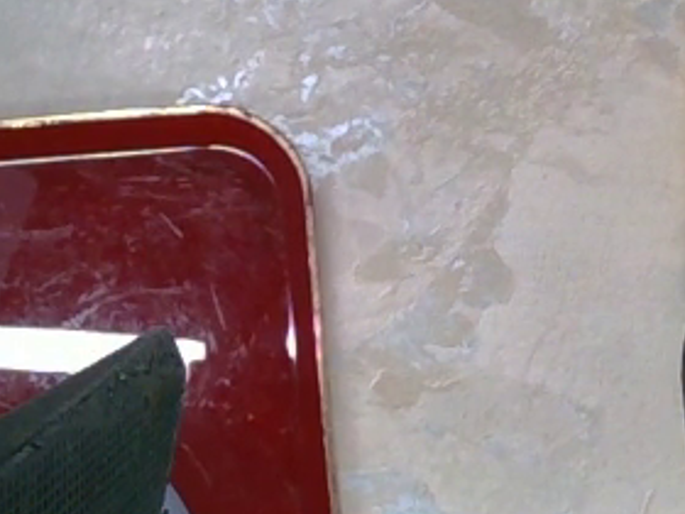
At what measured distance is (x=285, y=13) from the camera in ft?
1.095

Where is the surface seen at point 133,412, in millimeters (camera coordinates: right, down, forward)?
(-24, 18, 132)

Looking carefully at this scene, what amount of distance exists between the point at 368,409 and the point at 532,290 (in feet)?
0.204

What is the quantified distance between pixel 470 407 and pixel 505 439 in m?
0.014

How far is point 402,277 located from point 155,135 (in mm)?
86

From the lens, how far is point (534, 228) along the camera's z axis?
330 millimetres

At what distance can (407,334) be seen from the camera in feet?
1.068

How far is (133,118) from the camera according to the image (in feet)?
1.053

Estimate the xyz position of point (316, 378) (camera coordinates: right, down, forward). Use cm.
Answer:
(-0.6, 3.5, 31.9)

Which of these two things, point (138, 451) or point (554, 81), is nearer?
point (138, 451)

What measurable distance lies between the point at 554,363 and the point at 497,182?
59 mm

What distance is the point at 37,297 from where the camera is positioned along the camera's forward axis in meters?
0.322

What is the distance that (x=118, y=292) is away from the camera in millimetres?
322

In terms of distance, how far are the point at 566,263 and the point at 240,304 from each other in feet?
0.331

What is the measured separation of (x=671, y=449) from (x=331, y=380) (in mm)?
108

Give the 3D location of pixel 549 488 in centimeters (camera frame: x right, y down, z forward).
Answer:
(6.4, 7.0, 32.2)

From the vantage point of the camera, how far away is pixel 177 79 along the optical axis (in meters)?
0.331

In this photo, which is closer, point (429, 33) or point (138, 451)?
point (138, 451)

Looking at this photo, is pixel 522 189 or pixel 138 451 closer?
pixel 138 451

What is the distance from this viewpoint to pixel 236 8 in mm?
333

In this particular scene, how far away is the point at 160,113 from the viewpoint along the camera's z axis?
1.037ft
